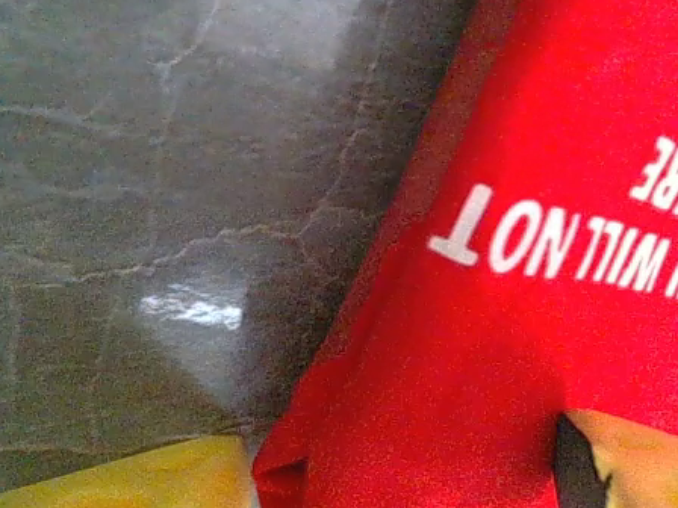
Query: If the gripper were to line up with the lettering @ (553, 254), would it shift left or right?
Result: Right
